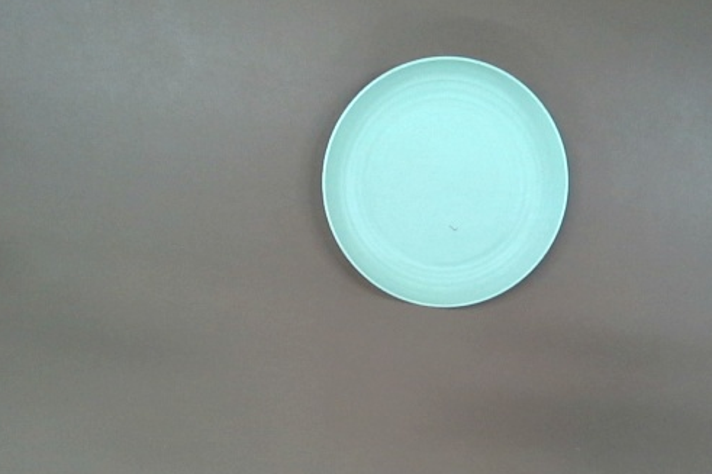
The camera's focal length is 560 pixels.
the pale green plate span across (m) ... 0.229
